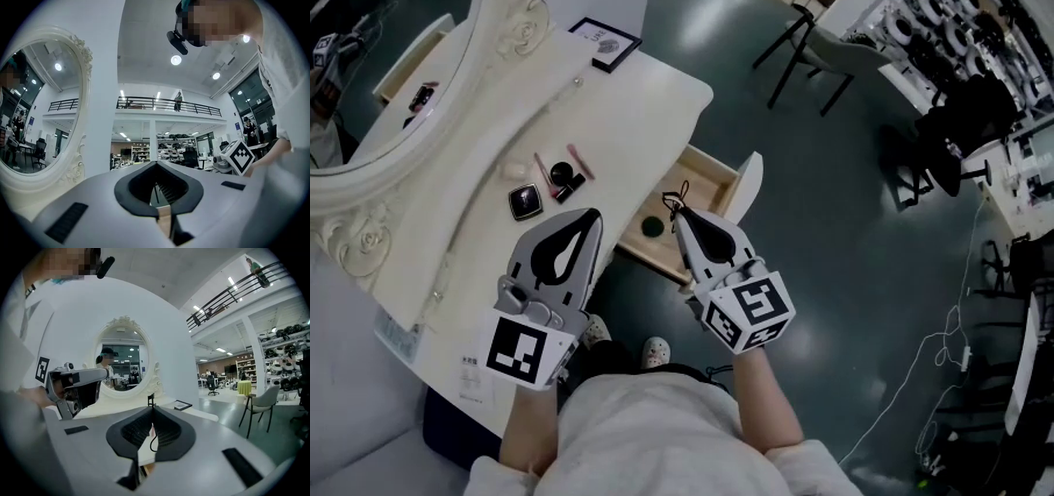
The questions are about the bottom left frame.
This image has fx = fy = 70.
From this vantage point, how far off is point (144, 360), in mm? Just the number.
638
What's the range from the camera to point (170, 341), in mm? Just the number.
739
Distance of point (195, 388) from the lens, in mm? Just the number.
854
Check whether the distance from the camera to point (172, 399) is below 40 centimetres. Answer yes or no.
no
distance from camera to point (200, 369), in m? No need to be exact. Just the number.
4.51
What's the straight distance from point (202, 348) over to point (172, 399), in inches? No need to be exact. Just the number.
157
